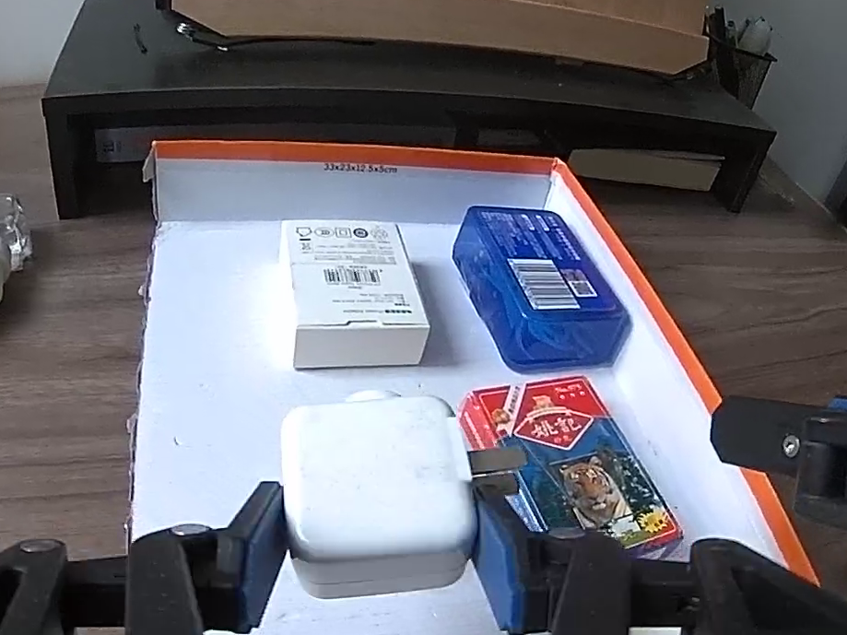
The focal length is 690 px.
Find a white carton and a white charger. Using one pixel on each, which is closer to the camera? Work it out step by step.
White carton: pixel (355, 293), depth ~ 30.3 cm
White charger: pixel (372, 478), depth ~ 14.2 cm
Comparison: 14.2 < 30.3
Closer to the camera: white charger
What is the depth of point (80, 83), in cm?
32.2
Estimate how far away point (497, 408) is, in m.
0.274
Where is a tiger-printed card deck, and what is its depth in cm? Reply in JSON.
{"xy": [577, 468], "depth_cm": 25.8}
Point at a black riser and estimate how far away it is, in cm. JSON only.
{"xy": [382, 101], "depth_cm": 36.4}
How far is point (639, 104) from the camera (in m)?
0.413
